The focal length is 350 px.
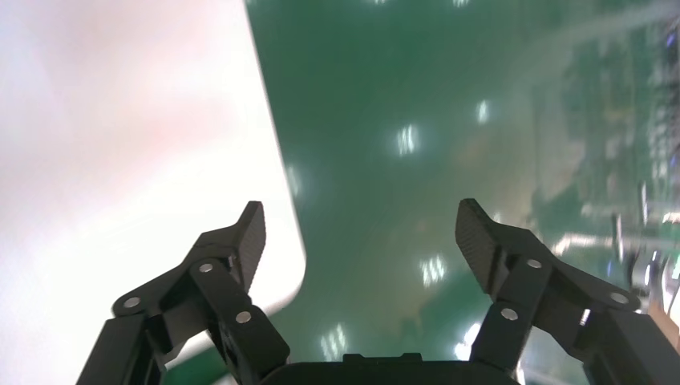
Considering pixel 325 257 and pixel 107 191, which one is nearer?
pixel 107 191

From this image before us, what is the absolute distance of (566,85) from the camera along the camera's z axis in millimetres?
647

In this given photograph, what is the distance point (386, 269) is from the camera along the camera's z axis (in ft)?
1.738

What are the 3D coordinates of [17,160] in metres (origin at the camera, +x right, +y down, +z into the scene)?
(-0.263, -0.030, 0.281)

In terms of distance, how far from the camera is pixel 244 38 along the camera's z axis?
388mm

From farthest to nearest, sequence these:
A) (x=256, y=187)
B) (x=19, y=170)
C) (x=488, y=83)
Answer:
(x=488, y=83)
(x=256, y=187)
(x=19, y=170)

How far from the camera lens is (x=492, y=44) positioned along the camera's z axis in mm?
555

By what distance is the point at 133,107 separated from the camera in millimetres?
329

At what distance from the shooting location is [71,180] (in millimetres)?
301

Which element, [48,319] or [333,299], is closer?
[48,319]

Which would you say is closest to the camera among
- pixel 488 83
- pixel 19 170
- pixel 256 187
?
pixel 19 170

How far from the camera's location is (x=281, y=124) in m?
0.422

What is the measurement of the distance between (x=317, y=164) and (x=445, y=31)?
0.277 meters

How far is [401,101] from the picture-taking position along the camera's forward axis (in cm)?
49.7

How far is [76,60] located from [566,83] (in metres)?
0.741

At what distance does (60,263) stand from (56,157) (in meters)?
0.091

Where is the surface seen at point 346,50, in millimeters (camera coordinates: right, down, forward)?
(5, -189, 450)

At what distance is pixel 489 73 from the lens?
1.843ft

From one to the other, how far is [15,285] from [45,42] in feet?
0.664

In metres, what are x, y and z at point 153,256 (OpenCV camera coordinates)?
(-0.186, 0.059, 0.343)

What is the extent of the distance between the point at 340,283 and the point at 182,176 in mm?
247

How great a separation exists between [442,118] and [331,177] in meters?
0.203

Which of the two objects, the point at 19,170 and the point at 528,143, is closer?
the point at 19,170
